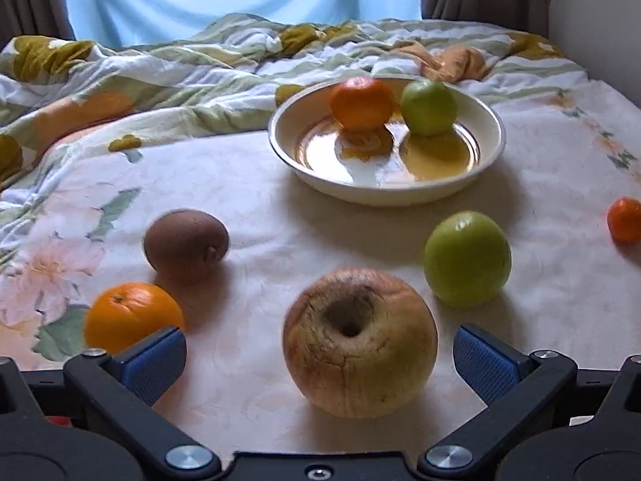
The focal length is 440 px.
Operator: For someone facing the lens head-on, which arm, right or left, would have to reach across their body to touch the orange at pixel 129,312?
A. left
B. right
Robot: A
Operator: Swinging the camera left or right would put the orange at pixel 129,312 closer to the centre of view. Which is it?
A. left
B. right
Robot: A
